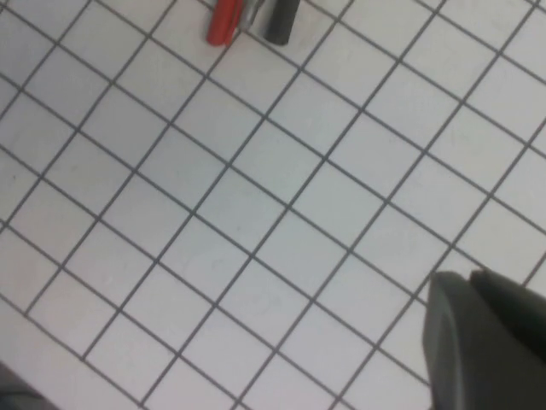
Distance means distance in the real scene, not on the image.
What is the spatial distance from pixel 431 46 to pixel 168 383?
0.924ft

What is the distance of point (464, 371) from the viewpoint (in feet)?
0.247

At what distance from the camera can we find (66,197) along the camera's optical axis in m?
0.356

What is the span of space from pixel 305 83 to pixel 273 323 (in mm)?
162

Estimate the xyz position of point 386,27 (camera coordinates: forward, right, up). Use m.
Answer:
(0.348, 0.081, 0.123)

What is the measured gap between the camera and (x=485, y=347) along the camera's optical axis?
0.082 metres

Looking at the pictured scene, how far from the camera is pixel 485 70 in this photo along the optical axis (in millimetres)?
340

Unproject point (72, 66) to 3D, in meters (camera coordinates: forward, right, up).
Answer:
(0.364, -0.136, 0.101)

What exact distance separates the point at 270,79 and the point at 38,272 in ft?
0.671

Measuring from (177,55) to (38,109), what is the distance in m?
0.104

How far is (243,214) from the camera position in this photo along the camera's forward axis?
344mm

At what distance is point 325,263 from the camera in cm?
33.7

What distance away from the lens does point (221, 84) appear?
0.354 metres

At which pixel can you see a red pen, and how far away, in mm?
(223,21), 351 mm

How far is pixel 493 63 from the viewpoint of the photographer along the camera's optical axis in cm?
34.0
